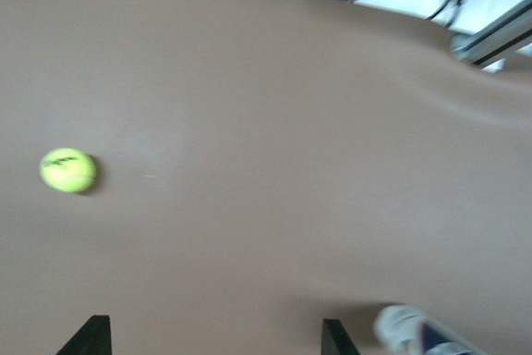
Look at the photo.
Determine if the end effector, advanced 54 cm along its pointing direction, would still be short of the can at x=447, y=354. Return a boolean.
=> False
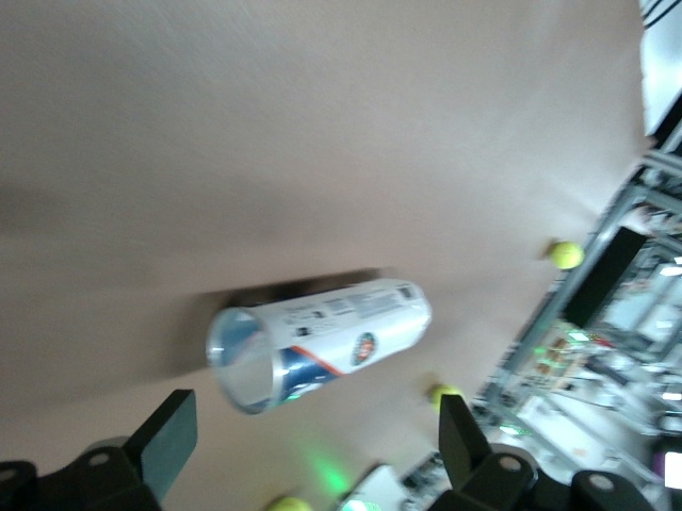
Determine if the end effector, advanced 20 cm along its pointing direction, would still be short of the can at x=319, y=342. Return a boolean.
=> False
